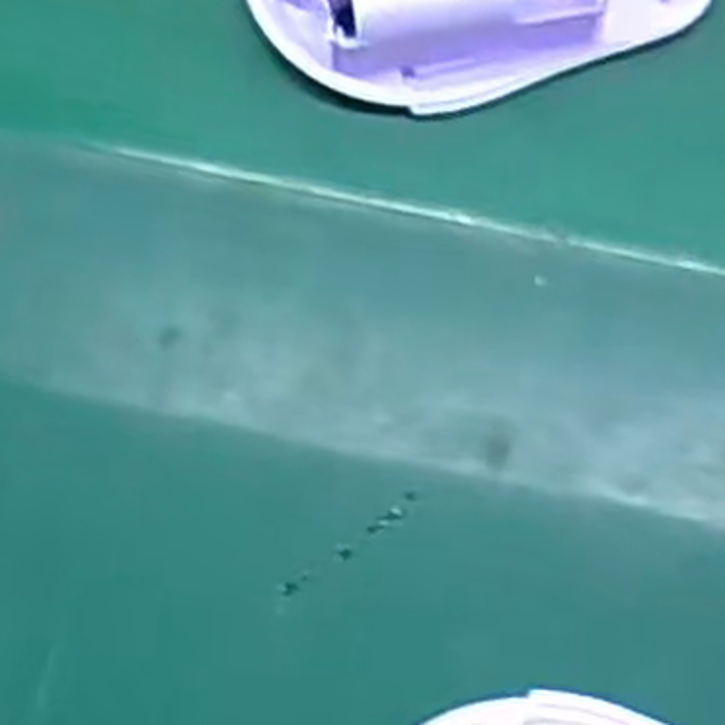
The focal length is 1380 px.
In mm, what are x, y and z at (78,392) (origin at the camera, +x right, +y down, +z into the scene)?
(-55, 6, 272)

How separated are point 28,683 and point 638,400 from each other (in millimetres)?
129

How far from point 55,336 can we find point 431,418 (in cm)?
7.5

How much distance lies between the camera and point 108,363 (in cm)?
27.3

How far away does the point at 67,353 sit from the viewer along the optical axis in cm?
27.4

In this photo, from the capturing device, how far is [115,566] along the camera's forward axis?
0.27 m

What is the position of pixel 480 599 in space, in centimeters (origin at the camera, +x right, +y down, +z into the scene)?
(2.3, 4.6, 26.7)

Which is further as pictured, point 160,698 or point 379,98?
point 379,98

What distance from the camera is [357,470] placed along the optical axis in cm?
26.8

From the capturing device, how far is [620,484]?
0.27 metres

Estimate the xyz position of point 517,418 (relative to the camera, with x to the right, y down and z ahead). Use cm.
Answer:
(3.0, 1.1, 26.9)

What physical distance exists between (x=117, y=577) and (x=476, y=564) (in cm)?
6.9

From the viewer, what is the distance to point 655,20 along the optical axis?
0.29 meters

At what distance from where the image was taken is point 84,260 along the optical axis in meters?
0.28

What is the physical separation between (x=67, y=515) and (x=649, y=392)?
0.12 metres

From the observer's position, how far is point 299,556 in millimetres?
265

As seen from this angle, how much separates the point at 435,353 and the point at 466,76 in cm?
5.9

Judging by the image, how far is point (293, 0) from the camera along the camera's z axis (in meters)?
0.29

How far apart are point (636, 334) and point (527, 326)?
2.2 centimetres
